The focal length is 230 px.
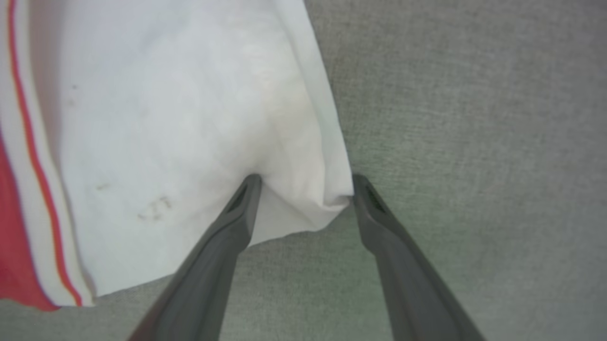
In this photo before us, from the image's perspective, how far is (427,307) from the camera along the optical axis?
0.188 ft

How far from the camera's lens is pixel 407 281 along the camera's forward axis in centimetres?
6.3

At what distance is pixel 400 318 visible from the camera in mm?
61
